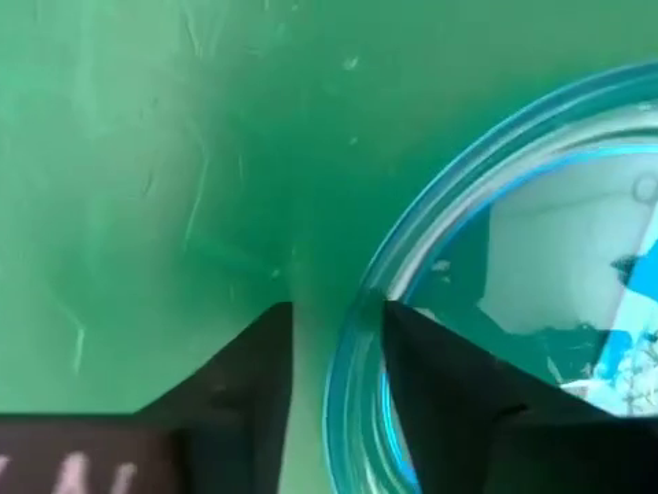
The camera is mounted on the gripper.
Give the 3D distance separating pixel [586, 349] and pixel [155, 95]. My estimate is 12.1 cm.
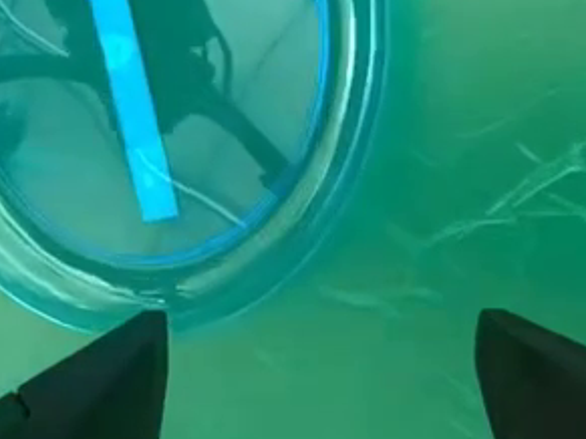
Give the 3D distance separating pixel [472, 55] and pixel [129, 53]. My estimate is 9.0 cm.
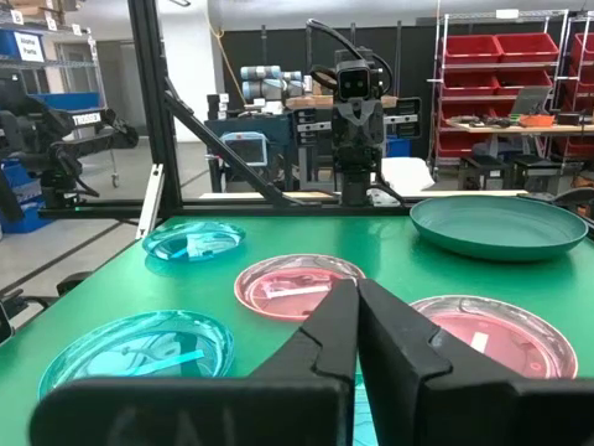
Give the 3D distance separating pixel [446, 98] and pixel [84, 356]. My estimate is 407.9 cm.
